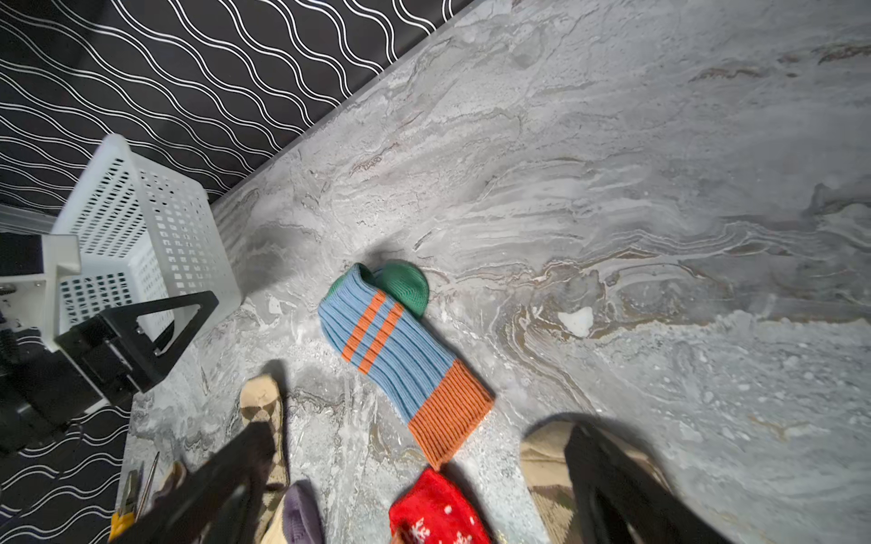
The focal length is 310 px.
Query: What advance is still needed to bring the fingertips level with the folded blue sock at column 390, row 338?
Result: 5.8 inches.
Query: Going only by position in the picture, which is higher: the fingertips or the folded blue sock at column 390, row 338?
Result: The folded blue sock at column 390, row 338.
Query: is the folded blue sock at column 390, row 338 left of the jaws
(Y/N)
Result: Y.
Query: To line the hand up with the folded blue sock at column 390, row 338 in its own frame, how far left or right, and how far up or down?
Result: Left: 1.2 inches and down: 3.2 inches.
